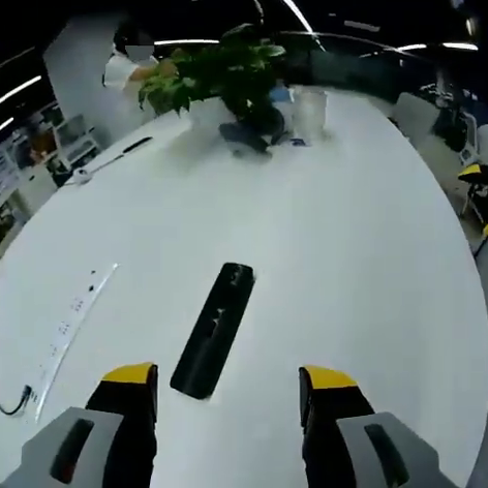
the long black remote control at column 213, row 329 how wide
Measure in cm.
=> Approx. 4.2 cm.
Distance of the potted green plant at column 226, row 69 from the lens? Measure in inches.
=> Approx. 14.5 in.
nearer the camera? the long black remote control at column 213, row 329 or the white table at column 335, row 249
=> The long black remote control.
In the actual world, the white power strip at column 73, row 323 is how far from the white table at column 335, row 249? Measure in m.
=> Approx. 0.380 m.
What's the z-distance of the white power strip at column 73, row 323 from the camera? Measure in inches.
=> Approx. 9.8 in.
